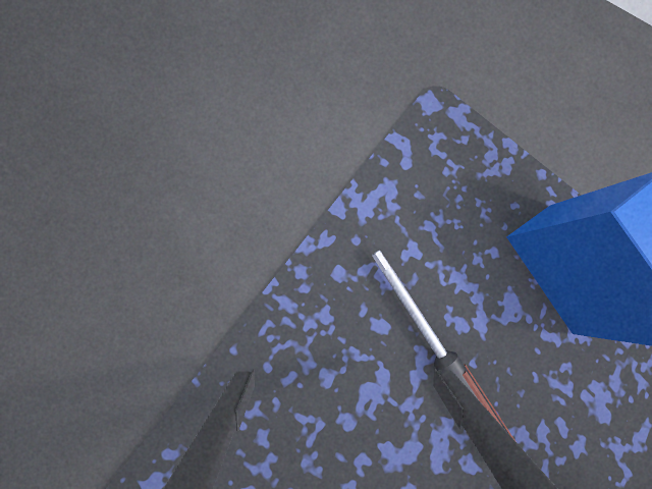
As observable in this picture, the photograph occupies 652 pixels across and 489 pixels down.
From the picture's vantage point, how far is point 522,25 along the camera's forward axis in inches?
7.63

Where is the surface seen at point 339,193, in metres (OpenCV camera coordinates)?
(0.008, -0.028, 0.154)

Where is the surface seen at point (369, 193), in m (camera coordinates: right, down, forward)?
(0.024, -0.029, 0.155)

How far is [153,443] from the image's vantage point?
0.12m

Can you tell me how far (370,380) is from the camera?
0.14 m

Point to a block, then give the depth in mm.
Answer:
[596, 260], 125 mm

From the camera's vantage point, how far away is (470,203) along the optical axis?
0.536 ft

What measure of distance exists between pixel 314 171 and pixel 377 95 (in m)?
0.06

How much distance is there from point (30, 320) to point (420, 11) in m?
0.27

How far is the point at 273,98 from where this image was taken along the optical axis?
15.7 centimetres

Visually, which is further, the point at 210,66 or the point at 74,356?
the point at 210,66

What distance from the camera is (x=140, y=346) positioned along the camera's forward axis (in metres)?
0.13

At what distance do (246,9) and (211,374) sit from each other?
20.1cm

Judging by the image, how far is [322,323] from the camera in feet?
0.46

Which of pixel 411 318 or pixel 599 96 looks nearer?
pixel 411 318

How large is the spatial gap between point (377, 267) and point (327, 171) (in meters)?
0.06

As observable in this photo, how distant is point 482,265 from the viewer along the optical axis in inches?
6.22

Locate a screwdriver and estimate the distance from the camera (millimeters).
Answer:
[442,356], 137 millimeters

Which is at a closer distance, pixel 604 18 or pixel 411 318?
pixel 411 318
